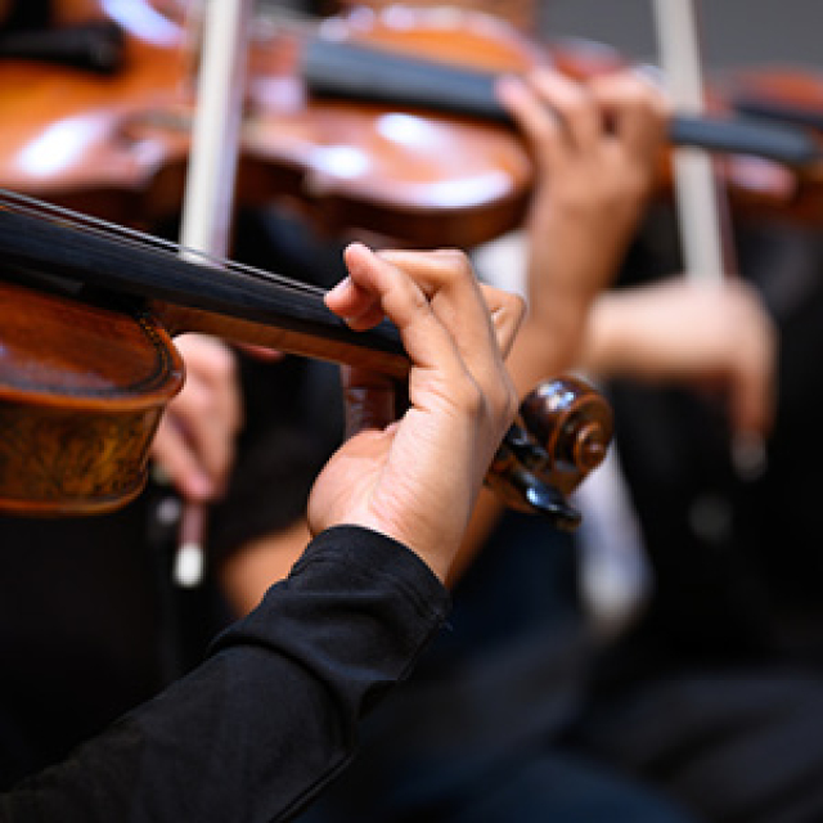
Prompt: The violin scroll width in centimetres?
Response: roughly 4.2 cm

Prompt: what depth is the violin scroll at
In centimetres, please.
Response: roughly 78.4 cm

